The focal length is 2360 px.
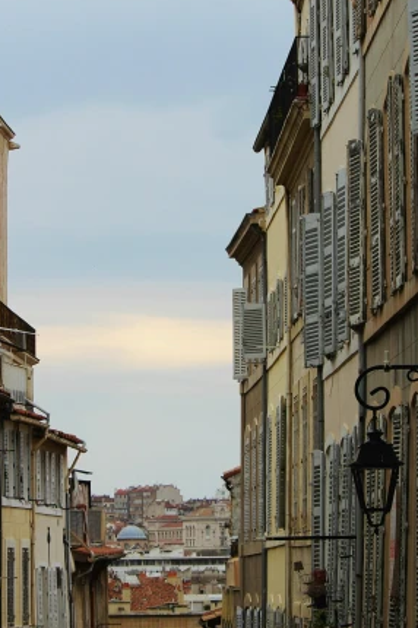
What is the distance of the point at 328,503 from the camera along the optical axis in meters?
30.0

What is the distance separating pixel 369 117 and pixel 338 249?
10.5 feet

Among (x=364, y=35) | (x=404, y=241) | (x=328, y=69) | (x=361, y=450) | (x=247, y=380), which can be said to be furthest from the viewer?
(x=247, y=380)

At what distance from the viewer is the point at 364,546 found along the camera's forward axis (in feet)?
80.4

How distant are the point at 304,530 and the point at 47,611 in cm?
2160

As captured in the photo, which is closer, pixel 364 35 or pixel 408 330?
pixel 408 330

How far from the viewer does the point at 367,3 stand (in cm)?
2459

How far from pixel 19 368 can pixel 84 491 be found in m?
17.3

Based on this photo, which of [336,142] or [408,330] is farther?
[336,142]

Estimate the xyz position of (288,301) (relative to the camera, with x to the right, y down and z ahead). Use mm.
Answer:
(1321, -206, 39191)

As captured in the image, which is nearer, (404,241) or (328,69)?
(404,241)

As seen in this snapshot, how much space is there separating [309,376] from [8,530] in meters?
17.8

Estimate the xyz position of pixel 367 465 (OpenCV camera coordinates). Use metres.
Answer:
(1.17, 1.12, 17.49)

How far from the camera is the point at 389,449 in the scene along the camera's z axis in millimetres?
17555

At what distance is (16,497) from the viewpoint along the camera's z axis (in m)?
52.4

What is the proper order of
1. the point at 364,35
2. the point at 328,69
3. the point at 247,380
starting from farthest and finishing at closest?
the point at 247,380 > the point at 328,69 > the point at 364,35

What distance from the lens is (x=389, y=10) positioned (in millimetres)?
22649

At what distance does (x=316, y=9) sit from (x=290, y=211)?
26.2 ft

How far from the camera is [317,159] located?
103ft

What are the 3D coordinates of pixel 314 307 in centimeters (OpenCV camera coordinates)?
(137, -8, 3045)

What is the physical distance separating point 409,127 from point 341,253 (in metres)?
6.62

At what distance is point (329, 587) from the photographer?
95.8ft

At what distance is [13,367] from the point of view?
2238 inches
